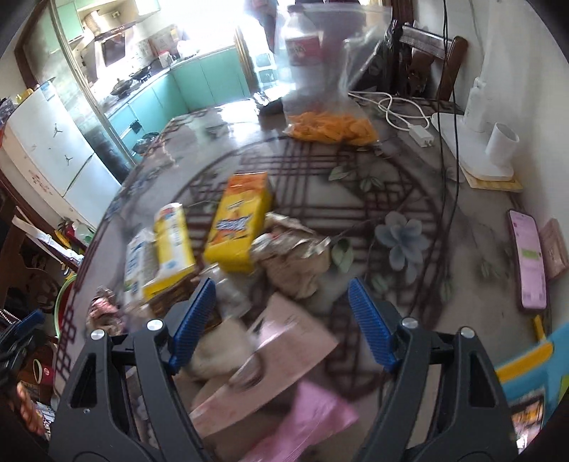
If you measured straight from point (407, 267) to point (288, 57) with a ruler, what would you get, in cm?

38.6 centimeters

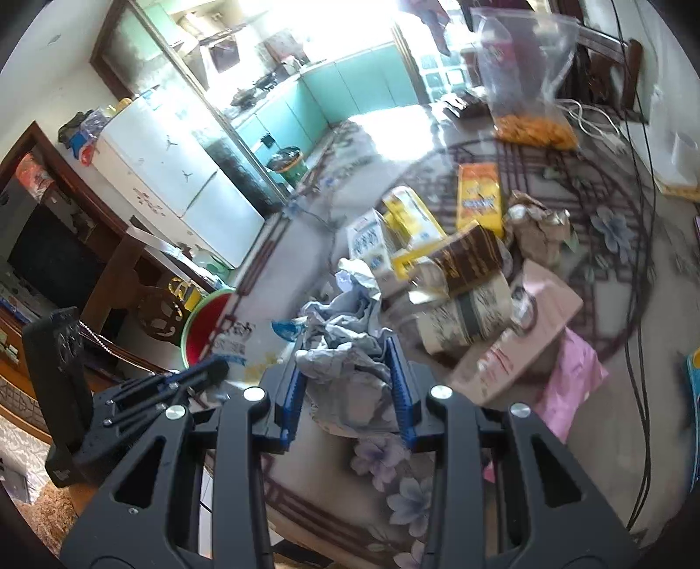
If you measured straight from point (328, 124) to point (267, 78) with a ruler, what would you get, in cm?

91.6 centimeters

